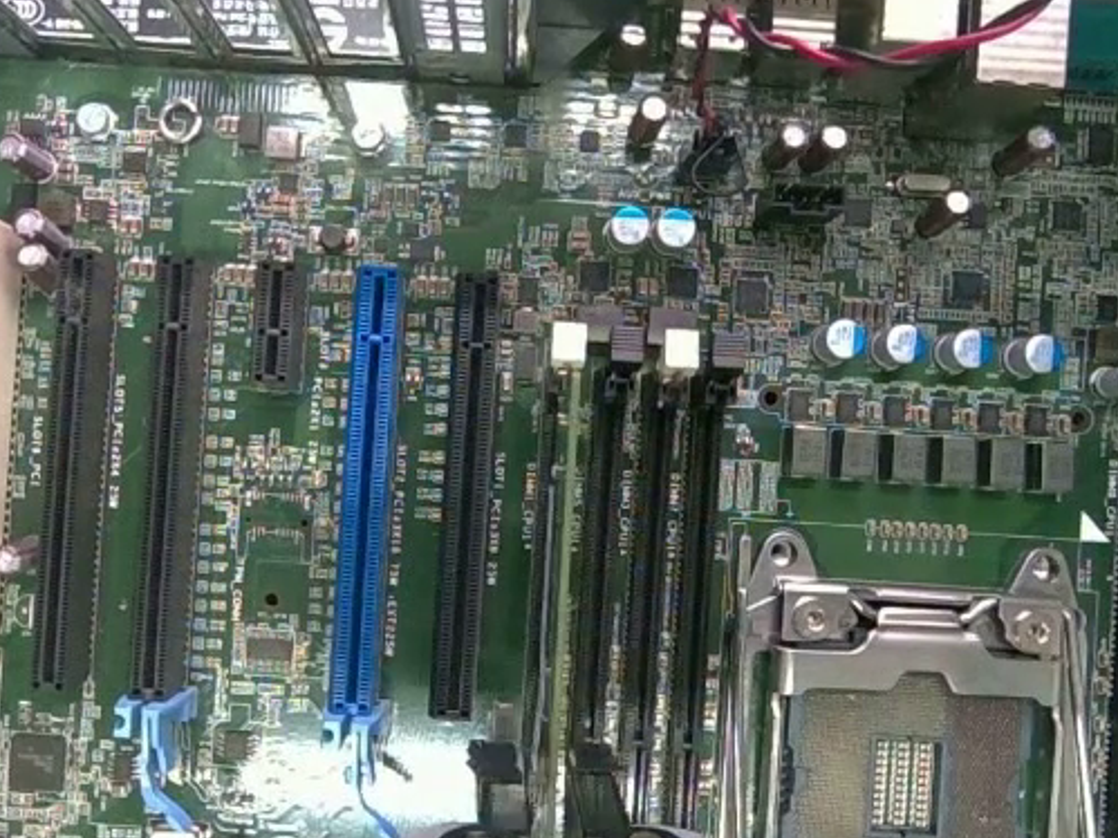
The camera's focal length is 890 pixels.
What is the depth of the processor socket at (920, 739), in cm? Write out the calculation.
Real size ≈ 7.6 cm
Edge pixels: (721, 724), (1088, 752)
Size in pixels = √((1088 − 721)² + (752 − 724)²) = 368 px
Distance = focal length × real size / size in pixels = 890 × 7.6 / 368 = 18.4 cm
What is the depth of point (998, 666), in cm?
17.8
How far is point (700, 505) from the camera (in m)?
0.18
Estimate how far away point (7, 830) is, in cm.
18.5
